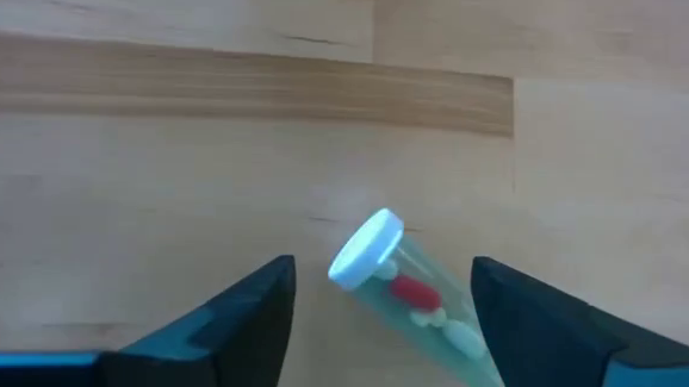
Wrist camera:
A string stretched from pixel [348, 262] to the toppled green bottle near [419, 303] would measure 30 millimeters.
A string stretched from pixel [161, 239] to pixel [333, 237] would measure 53 millimeters.
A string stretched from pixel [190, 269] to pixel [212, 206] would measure 21 millimeters.
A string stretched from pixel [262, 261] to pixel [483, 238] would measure 75 millimeters.
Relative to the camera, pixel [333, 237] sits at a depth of 126 millimeters.
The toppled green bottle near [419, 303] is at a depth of 123 millimeters.
